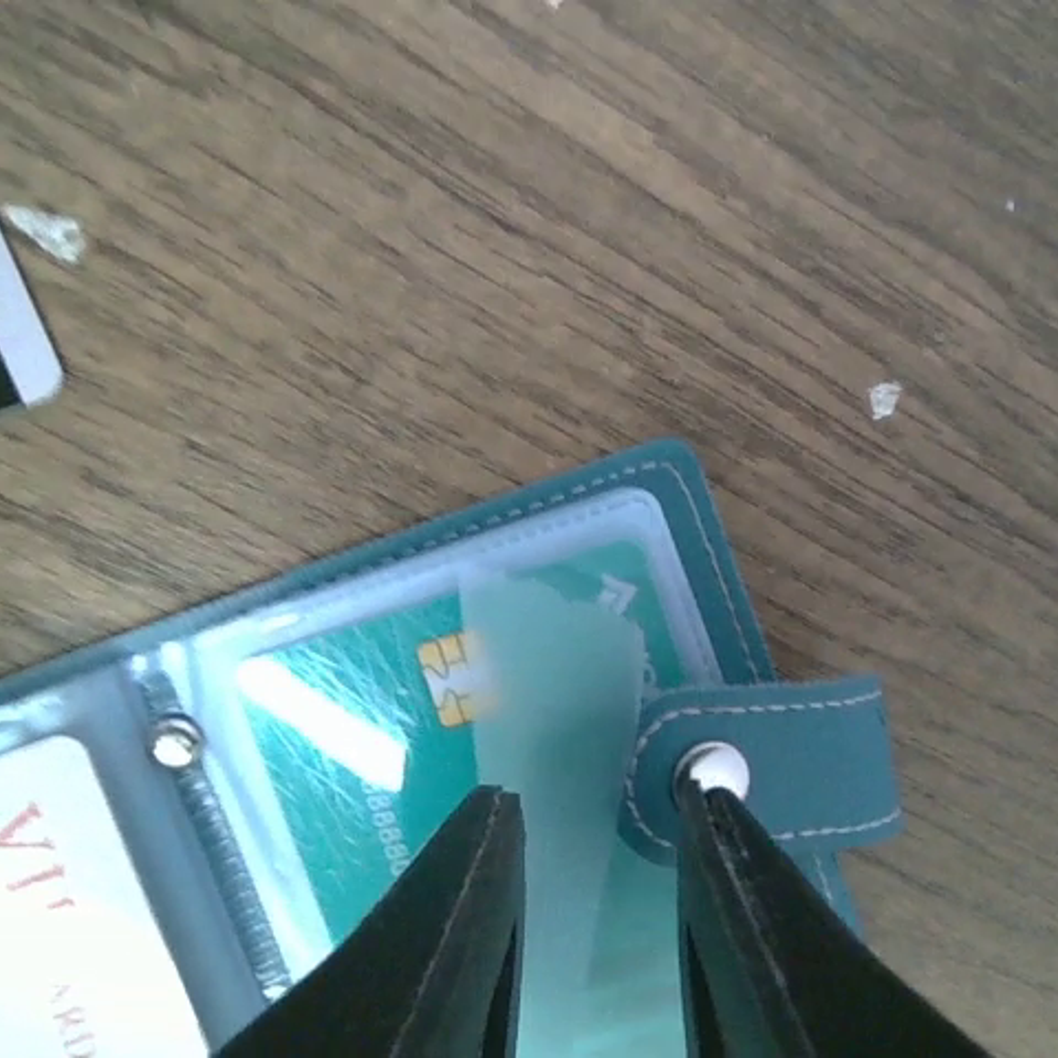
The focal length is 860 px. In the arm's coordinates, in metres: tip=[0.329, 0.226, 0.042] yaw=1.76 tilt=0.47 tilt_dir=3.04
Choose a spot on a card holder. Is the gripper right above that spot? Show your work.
Card holder: pixel (274, 739)
Where the gripper would land: (587, 809)
Offset right in the image ~ -0.038 m
Offset up in the image ~ 0.008 m
Image right, in the arm's axes = (cos(yaw), sin(yaw)) = (cos(1.76), sin(1.76)) = (-0.188, 0.982)
Image up, in the arm's axes = (-sin(yaw), cos(yaw)) = (-0.982, -0.188)
Move = offset right * image right + offset up * image up = -0.038 * (-0.188, 0.982) + 0.008 * (-0.982, -0.188) = (-0.001, -0.039) m
Target = tip + move = (0.329, 0.226) + (-0.001, -0.039) = (0.328, 0.187) m
Length of the move = sqrt((-0.001)**2 + (-0.039)**2) = 0.039 m
Lined up (within 0.02 m)? 0.039 >= 0.02, so no
